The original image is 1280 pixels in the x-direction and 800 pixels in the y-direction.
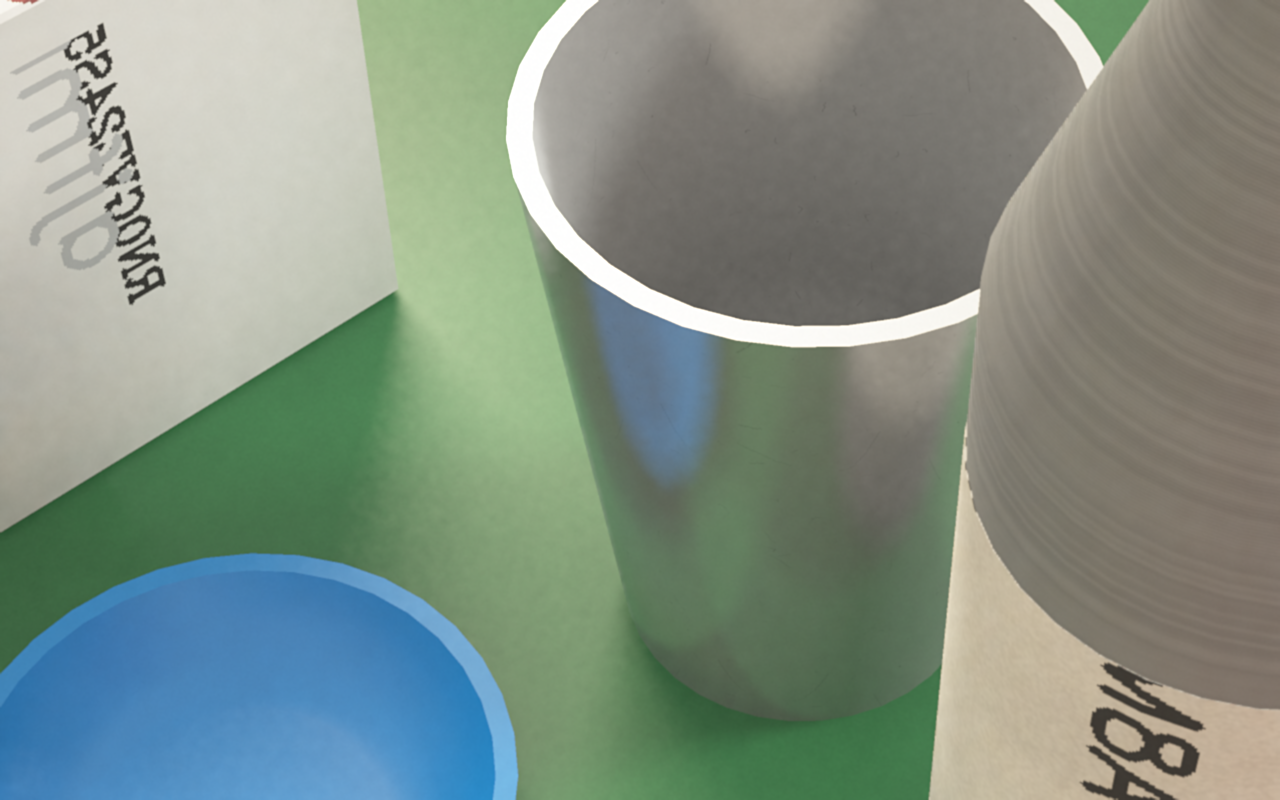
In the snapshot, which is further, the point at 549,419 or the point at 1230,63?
the point at 549,419

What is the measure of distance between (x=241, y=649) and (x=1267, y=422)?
0.20m

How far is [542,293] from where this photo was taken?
44.9 cm

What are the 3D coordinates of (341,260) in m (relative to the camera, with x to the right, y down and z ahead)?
(-0.047, -0.022, 0.435)

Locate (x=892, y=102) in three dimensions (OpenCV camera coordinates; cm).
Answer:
(3.4, -4.1, 37.6)

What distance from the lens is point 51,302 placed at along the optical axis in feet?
1.30

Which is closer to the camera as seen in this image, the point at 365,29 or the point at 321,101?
the point at 321,101

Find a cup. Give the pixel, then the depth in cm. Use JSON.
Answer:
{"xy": [794, 219], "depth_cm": 39.4}

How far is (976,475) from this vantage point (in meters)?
0.27

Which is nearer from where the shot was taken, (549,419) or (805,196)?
(805,196)

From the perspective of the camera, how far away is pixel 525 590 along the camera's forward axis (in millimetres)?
411

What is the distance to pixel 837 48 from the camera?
14.68 inches

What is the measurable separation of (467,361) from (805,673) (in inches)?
3.48

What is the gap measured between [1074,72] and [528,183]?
70 mm

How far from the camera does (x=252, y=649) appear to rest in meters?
0.40

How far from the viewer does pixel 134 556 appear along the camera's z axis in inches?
16.43

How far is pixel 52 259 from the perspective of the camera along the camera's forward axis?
1.285ft

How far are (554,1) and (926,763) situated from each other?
17.1cm
